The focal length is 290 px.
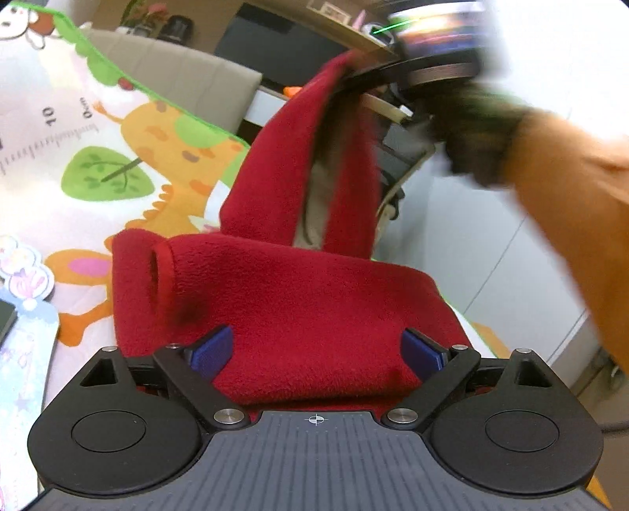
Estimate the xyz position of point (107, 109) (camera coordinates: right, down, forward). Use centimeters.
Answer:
(-35.5, -25.6, 36.1)

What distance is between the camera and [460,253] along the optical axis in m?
1.053

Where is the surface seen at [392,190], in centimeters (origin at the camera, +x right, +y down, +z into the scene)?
(32.2, -29.1, 118.9)

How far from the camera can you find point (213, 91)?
1.037m

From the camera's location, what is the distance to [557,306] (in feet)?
2.020

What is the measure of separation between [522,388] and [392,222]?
1551mm

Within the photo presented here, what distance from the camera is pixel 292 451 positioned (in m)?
0.049

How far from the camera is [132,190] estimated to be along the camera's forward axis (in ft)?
1.088

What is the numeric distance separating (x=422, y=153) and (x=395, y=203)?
0.893 ft

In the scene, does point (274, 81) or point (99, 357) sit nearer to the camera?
point (99, 357)

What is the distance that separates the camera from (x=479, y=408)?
57 millimetres

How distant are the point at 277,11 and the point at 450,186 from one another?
1.393 metres

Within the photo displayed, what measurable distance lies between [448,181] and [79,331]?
54.60 inches

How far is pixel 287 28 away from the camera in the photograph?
4.239 ft

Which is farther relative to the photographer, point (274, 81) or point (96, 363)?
point (274, 81)

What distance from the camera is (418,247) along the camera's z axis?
129.8 cm

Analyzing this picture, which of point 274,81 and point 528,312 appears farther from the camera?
point 274,81

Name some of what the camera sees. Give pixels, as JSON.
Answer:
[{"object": "orange sleeve", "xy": [569, 204]}, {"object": "red fleece garment", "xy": [298, 310]}, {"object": "colourful cartoon-printed play mat", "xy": [59, 157]}]
